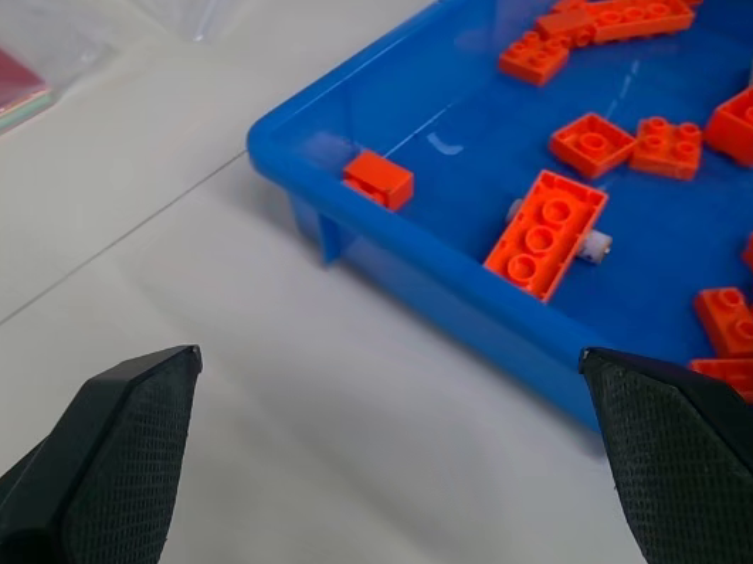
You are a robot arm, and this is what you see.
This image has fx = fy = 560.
For a two-finger grasp, how wide is the orange brick seen at (735, 335) (cm)?
=> about 1.8 cm
I'd like the real length of the orange brick seen at (735, 335), please. I need it in cm.
=> about 3.0 cm
